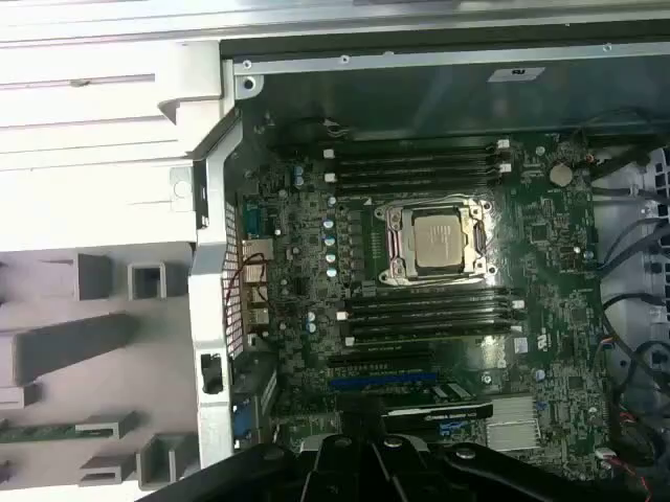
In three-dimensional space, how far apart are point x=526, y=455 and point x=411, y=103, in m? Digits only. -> 0.308
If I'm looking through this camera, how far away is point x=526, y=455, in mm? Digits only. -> 355
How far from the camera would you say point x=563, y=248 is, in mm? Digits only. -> 362
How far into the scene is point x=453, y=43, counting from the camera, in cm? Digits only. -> 22.6
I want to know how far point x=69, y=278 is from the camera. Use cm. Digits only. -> 36.2
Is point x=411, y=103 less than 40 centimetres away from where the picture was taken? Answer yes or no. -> yes
